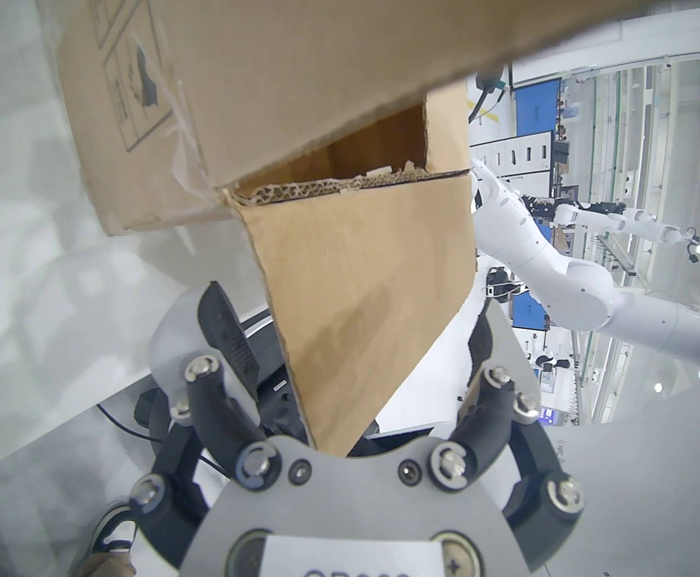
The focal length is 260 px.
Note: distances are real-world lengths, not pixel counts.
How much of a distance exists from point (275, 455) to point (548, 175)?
126.97 inches

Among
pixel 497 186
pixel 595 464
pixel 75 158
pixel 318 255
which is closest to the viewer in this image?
pixel 318 255

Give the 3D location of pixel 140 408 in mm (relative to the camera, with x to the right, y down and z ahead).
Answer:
(-536, 297, 613)

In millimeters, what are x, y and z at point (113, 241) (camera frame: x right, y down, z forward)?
(-171, -33, 174)

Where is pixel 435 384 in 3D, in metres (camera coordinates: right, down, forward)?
(0.814, 1.010, 2.733)

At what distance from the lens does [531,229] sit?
40.6 cm

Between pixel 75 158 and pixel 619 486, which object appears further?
pixel 619 486

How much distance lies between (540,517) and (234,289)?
0.256 metres

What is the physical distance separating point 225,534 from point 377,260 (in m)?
0.114

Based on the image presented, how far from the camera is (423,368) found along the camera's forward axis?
97.55 inches

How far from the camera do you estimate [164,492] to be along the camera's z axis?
0.207 feet

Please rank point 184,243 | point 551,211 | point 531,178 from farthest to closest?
point 531,178
point 551,211
point 184,243

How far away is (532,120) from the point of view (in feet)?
17.968

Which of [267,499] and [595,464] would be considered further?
[595,464]

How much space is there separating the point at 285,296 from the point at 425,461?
0.064 m

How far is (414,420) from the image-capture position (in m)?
2.340

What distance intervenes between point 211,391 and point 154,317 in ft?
0.551

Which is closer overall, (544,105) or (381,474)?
(381,474)

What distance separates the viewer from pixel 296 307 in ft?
0.315

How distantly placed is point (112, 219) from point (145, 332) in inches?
3.38

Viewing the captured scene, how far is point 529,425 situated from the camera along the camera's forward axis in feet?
0.260

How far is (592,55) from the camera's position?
13.022 ft

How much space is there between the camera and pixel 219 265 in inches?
9.27
